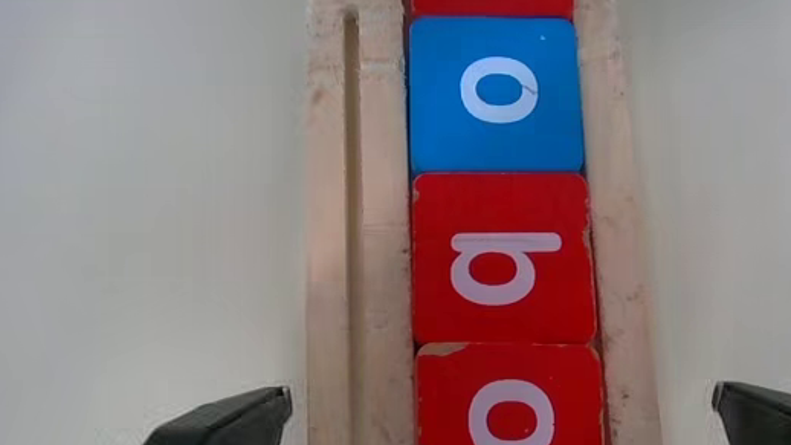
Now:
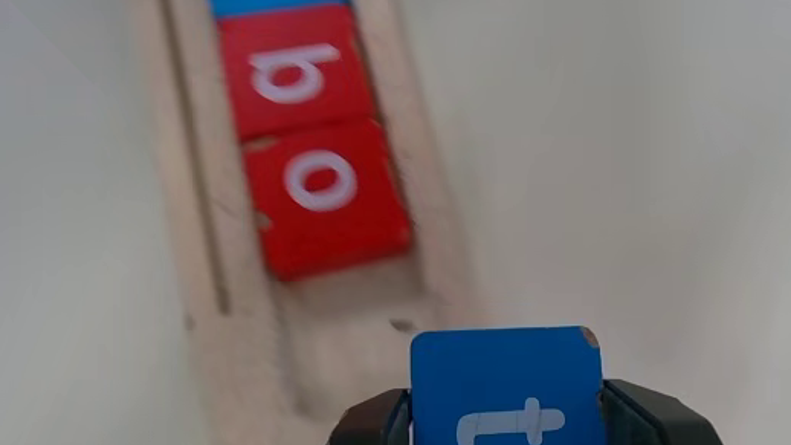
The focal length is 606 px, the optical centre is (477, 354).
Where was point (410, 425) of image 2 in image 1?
on the gripper
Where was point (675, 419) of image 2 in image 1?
on the gripper
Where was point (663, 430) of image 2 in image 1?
on the gripper
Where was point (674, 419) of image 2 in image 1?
on the gripper
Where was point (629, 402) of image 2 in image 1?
on the gripper
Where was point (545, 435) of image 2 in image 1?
out of view
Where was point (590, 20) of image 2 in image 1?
out of view
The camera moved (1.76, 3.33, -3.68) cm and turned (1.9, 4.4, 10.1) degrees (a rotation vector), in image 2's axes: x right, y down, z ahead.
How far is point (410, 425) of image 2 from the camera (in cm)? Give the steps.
Match in image 1: it moves with the camera, so can't triangulate
Estimated depth ~ 9.4 cm
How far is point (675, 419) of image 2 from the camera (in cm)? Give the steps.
Match in image 1: it moves with the camera, so can't triangulate
Estimated depth ~ 7.6 cm
